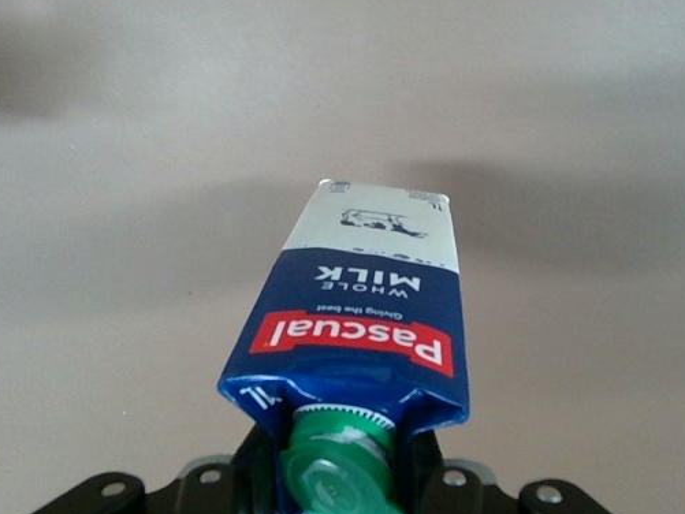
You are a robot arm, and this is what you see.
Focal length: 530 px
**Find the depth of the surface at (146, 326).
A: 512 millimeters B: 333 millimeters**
A: 512 millimeters

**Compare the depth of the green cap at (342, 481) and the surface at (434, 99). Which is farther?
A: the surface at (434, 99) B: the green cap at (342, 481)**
A: the surface at (434, 99)

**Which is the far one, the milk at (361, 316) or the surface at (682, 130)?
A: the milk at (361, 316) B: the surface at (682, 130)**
B: the surface at (682, 130)

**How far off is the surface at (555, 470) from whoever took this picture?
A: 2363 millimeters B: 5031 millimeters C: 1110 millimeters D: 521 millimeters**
D: 521 millimeters

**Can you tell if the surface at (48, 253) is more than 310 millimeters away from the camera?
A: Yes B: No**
A: Yes

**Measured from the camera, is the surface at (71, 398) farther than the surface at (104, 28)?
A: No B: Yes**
B: Yes

